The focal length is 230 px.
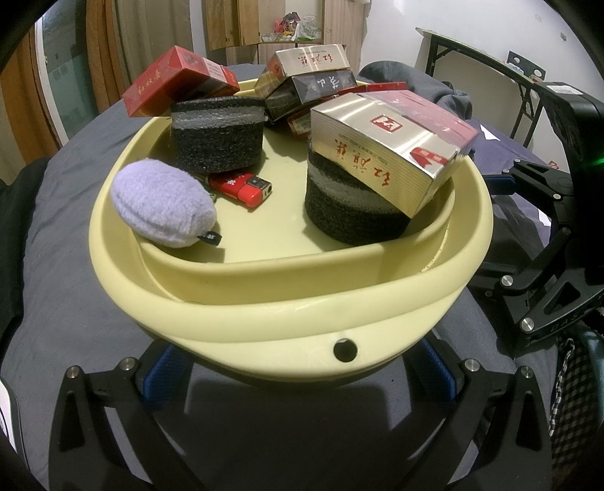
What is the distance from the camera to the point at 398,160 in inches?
2.78

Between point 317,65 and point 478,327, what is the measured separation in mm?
200

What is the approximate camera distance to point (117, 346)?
88mm

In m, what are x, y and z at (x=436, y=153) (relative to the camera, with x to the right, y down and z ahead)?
(0.050, -0.035, 0.070)

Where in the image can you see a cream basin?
(264, 317)

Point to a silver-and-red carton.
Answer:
[392, 150]

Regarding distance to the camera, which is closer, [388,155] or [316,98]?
[388,155]

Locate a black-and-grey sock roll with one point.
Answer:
(347, 215)

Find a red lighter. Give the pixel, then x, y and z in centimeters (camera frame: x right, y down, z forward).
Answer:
(241, 186), at (-3.8, -3.9, 13.9)

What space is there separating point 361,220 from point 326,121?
4.8cm

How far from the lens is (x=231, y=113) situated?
112 millimetres

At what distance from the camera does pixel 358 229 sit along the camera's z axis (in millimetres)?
112

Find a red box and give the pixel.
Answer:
(177, 81)

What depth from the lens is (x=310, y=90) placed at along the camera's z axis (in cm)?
12.7

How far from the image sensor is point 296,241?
128 millimetres

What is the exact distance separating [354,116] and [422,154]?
32mm

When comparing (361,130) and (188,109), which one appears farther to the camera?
(188,109)

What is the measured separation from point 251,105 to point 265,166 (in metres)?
0.054

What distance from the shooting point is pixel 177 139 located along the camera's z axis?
0.116 meters

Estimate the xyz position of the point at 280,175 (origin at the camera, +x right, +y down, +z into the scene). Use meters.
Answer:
(-0.015, -0.053, 0.161)

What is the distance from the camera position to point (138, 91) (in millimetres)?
87

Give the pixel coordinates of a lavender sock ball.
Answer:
(162, 204)
